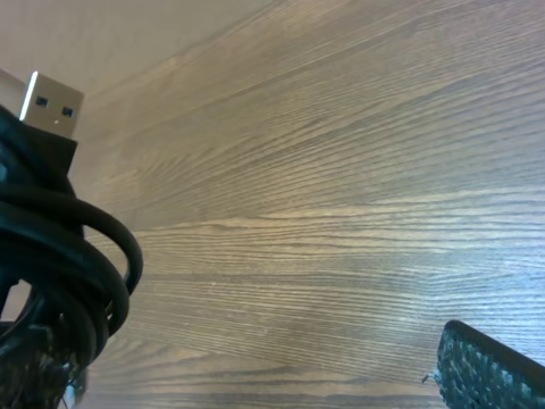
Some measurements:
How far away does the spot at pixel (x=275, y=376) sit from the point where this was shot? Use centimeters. 36.5 cm
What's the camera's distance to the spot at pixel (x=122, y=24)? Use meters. 0.680 m
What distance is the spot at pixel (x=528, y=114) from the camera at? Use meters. 0.321 m
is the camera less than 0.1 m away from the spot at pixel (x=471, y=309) nope
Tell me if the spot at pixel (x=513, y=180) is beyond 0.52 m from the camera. nope
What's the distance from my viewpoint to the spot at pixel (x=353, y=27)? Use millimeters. 478 mm
